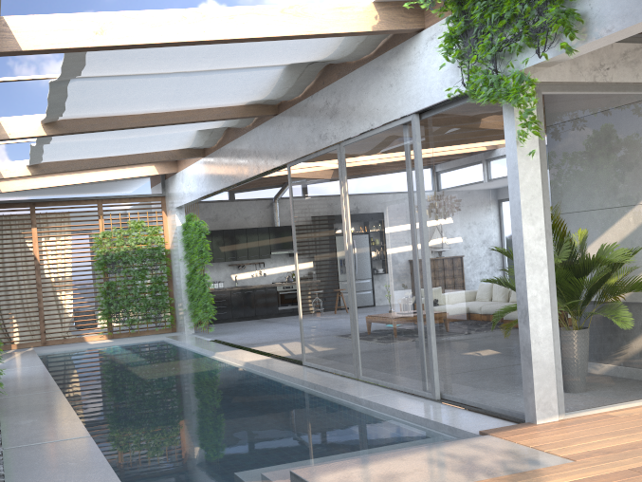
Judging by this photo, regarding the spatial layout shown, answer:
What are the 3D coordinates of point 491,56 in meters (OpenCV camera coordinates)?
(1.28, -1.38, 6.36)

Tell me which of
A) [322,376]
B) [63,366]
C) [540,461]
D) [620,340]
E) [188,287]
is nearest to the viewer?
[540,461]

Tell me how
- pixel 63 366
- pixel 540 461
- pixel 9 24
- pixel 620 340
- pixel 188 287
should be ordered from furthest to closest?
1. pixel 188 287
2. pixel 63 366
3. pixel 620 340
4. pixel 9 24
5. pixel 540 461

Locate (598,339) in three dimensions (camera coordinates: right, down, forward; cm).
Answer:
(225, 80, 676)

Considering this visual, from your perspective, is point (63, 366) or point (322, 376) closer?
point (322, 376)

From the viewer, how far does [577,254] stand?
6.72m

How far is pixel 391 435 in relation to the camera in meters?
6.88

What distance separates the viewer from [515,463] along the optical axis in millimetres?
5374

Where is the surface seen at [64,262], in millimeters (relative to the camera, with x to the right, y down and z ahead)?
(-5556, 465, 18245)

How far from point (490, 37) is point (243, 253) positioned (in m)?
15.0

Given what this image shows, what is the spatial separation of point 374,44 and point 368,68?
0.36 meters

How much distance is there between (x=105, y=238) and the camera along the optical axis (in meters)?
18.4

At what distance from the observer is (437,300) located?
797cm

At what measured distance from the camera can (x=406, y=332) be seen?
332 inches

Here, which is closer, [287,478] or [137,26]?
[287,478]

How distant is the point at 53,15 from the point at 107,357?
9.57 meters

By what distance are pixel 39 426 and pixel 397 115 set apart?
4628 millimetres

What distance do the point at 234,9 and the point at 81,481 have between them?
3.92 meters

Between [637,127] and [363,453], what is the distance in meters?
3.50

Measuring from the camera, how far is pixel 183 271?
1822cm

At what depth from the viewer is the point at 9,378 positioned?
489 inches

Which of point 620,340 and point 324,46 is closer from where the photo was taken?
point 620,340

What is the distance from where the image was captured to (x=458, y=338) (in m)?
7.65
